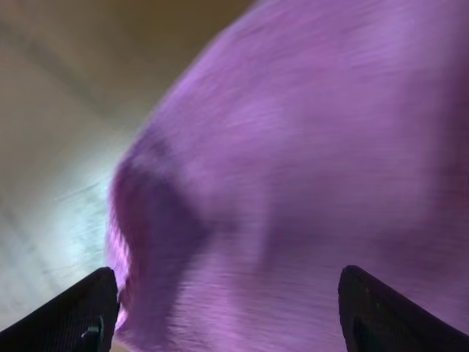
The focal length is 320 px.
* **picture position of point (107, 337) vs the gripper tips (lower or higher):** lower
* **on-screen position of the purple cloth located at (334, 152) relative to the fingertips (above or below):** above
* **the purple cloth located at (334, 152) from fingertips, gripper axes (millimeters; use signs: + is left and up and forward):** -46, 25, 52
